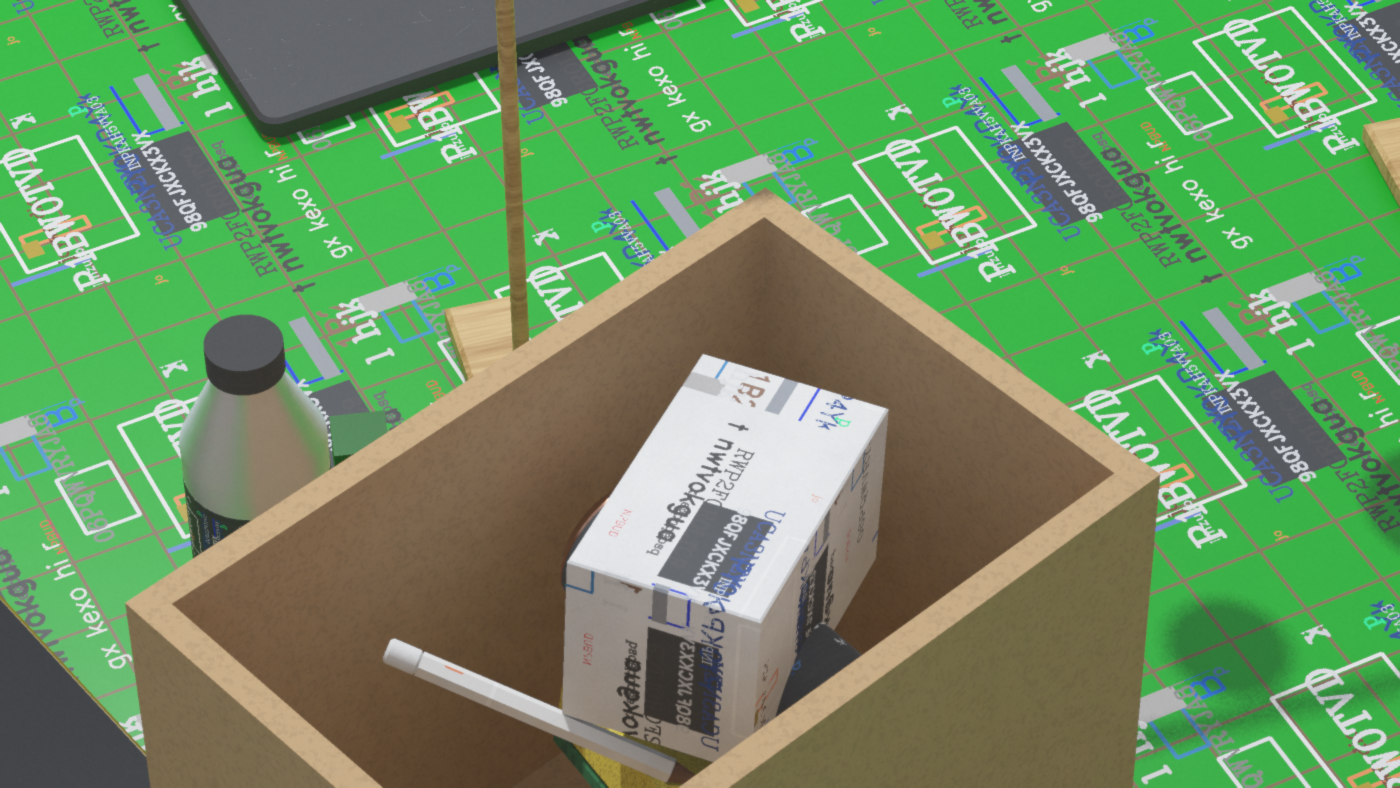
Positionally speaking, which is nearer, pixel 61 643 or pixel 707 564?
pixel 707 564

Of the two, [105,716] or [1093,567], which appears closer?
[1093,567]

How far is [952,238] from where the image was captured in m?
2.088

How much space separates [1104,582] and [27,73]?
0.674 m

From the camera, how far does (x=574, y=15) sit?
85.56 inches

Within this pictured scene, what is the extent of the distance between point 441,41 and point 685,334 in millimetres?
414

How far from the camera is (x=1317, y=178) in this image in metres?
2.113

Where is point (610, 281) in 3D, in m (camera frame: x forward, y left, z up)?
(2.071, 0.038, 0.048)

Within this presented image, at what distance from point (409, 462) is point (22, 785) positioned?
261 mm

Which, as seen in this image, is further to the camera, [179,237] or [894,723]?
[179,237]

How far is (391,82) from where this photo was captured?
7.034ft

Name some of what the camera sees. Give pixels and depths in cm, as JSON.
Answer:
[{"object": "pencil", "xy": [535, 712], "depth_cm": 169.8}]

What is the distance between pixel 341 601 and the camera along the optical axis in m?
1.721

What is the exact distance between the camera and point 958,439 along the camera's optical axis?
175.6 cm

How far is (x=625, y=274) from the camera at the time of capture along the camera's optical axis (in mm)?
2074

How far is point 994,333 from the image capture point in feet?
6.718

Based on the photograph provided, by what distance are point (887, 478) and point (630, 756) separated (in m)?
0.173

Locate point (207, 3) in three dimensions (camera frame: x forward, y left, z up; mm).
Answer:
(2181, 221, 176)
